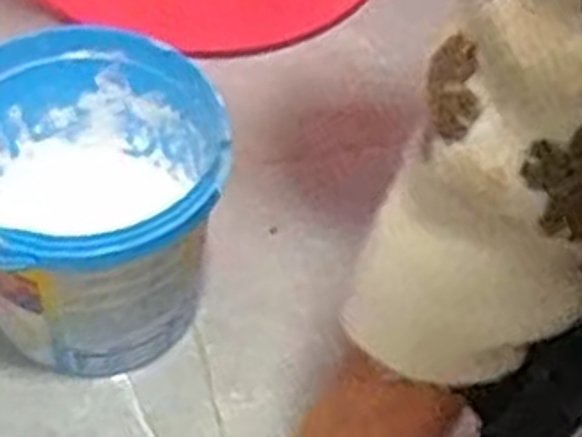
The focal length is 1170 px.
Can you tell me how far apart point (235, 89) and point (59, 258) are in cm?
24.7

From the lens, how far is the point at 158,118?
579 mm

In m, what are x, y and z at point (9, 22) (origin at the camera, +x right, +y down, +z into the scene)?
(-0.179, -0.124, 0.735)

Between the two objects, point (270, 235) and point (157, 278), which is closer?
point (157, 278)

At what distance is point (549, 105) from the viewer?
32.2 centimetres

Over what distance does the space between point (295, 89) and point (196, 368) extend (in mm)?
202

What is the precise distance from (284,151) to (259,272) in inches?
3.49

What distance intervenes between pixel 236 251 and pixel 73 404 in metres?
0.125

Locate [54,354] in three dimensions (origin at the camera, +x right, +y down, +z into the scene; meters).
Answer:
(-0.114, 0.066, 0.560)

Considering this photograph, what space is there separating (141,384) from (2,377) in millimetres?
68

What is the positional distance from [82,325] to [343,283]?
146mm

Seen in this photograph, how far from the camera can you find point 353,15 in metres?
0.747

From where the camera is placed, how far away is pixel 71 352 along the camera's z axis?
0.553 metres

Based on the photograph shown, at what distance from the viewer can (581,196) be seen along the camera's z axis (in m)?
0.331

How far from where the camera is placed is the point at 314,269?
619mm

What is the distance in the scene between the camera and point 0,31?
725 mm

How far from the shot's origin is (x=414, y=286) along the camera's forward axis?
1.141ft

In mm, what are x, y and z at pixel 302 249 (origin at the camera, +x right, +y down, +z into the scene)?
(6, 17, 631)

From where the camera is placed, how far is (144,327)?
0.551 meters
